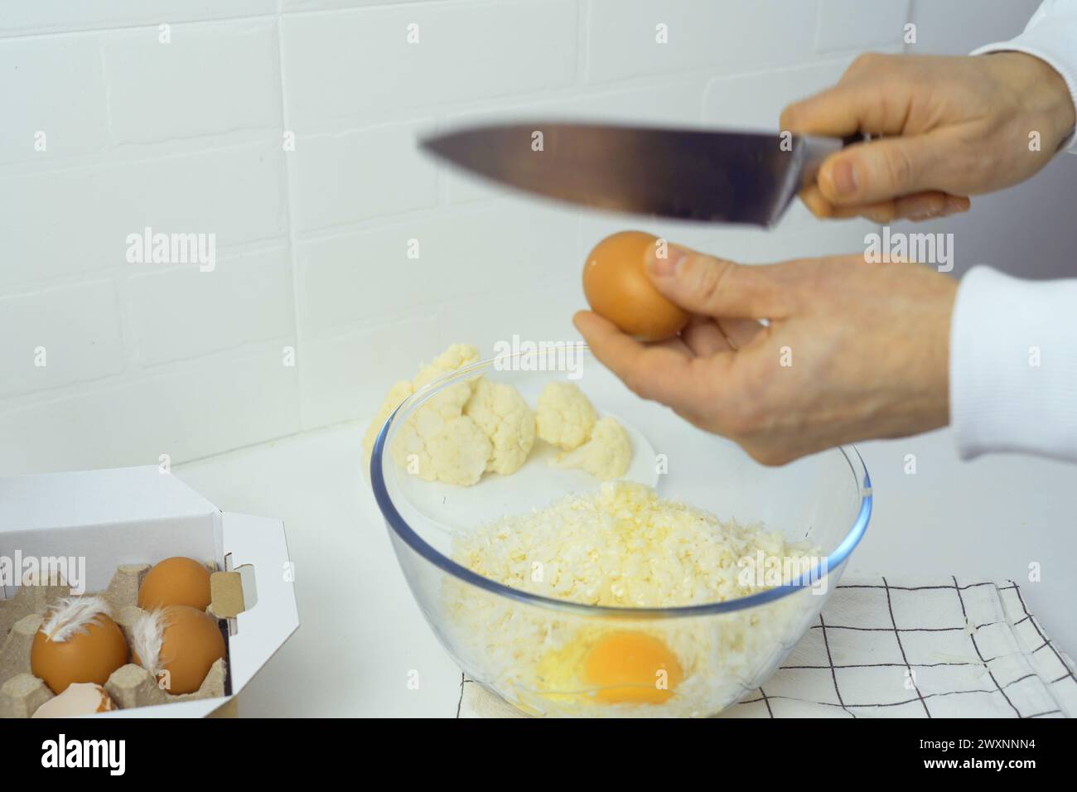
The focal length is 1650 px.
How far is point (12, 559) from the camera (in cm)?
86.8
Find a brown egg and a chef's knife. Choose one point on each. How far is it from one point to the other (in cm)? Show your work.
Brown egg: at (629, 287), depth: about 81.9 cm
Chef's knife: at (644, 167), depth: about 78.9 cm
Difference across the image: about 5.6 cm
Depth difference = 81.9 - 78.9 = 3.0 cm
Distance = sqrt(difference across the image^2 + depth difference^2) = sqrt(5.6^2 + 3.0^2) = 6.4 cm
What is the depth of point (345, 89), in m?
1.019
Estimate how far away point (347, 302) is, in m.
1.094
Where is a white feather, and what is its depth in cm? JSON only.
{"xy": [74, 617], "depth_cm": 82.8}
